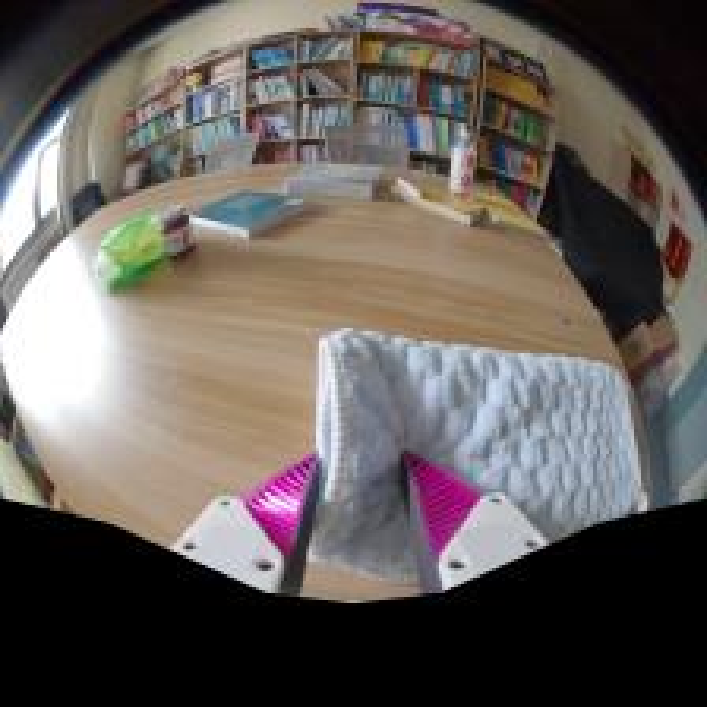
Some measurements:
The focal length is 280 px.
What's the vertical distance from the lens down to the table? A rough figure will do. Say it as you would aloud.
Twenty centimetres

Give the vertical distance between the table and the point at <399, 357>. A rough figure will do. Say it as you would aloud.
Four centimetres

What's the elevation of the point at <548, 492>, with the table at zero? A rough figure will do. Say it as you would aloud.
Four centimetres

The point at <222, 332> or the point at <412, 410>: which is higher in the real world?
The point at <412, 410>

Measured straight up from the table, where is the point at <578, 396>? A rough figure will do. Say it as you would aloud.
Four centimetres

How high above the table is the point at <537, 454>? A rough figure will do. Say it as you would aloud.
Three centimetres

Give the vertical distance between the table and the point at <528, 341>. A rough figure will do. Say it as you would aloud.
Zero centimetres

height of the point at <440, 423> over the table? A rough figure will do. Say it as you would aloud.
Four centimetres

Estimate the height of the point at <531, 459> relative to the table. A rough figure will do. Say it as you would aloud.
Four centimetres

